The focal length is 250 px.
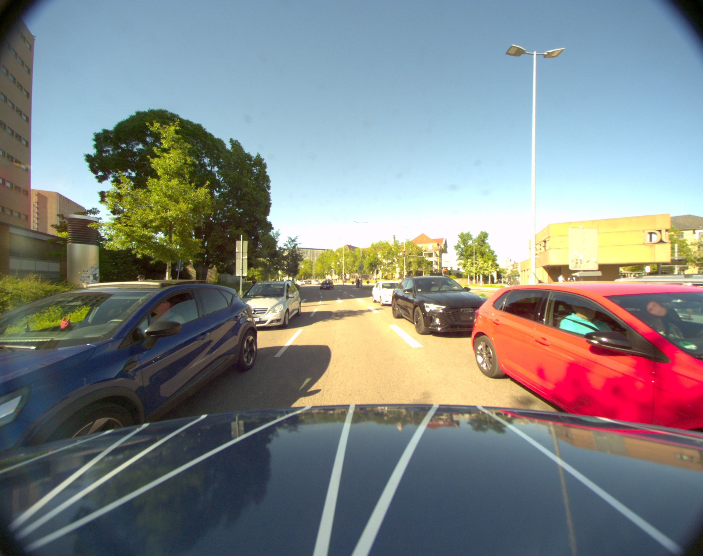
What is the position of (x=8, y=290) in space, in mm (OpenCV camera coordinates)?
(-11692, 334, 8368)

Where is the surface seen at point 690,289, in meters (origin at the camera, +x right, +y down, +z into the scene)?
(5.17, 0.14, 3.79)

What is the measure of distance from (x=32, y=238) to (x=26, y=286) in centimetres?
1461

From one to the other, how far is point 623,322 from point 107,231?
9.44 m

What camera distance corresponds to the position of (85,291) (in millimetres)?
10788

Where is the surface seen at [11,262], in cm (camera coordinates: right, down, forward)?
(-2209, -120, 1598)

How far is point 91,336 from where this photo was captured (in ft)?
10.3

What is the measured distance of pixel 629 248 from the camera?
25052 mm

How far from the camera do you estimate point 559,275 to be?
30463 mm

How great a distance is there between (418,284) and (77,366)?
736 cm

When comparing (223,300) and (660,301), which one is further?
(223,300)

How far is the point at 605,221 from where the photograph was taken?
84.7 feet

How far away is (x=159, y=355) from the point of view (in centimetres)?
232

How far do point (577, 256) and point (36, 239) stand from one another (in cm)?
3239

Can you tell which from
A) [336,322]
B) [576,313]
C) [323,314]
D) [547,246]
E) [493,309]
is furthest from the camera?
[547,246]

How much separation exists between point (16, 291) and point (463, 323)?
47.2 feet

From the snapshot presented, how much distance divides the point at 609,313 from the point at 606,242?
34100 millimetres

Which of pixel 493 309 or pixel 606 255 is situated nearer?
pixel 493 309

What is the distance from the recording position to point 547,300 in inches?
111

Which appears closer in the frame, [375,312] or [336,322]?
[336,322]

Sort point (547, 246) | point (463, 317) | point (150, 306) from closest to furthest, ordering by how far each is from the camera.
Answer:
point (150, 306), point (463, 317), point (547, 246)

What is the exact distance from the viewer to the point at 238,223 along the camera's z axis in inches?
1106

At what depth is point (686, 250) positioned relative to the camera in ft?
235
